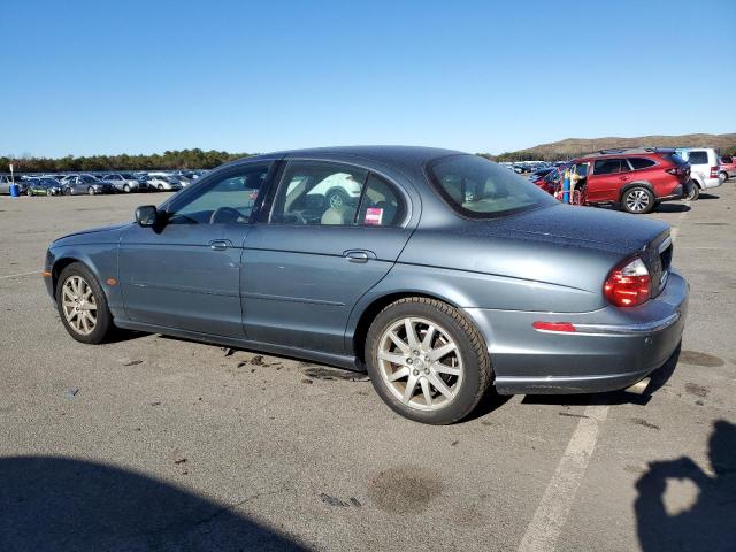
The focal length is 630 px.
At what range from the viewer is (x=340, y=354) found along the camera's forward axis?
155 inches

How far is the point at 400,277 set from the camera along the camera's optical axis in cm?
357

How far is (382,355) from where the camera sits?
372 centimetres

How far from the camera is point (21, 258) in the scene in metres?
11.1

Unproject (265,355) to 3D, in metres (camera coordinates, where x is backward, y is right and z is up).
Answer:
(-4.95, -0.80, -0.62)

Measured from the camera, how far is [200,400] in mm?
4070

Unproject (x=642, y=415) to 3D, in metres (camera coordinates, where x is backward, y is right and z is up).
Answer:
(-3.70, 1.60, -0.82)

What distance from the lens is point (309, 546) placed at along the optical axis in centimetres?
253

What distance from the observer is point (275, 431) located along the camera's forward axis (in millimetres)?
3590

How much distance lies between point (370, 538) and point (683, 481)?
1.52 m

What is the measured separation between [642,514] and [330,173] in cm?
263

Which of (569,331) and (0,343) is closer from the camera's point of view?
(569,331)

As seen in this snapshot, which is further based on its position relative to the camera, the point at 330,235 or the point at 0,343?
the point at 0,343

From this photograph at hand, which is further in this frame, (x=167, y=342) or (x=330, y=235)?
(x=167, y=342)

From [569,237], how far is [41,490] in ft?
9.56

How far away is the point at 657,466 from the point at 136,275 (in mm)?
3727

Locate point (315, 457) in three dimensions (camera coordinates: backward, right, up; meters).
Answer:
(-3.29, -0.27, -0.94)

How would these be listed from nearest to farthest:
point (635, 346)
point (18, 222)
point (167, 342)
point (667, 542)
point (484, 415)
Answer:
point (667, 542), point (635, 346), point (484, 415), point (167, 342), point (18, 222)

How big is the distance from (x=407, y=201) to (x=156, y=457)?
197 cm

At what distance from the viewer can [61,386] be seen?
4359 mm

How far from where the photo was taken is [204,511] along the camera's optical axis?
2.79 meters

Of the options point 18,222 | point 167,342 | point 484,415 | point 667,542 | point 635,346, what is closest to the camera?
point 667,542

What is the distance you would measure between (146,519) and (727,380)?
3.70 meters
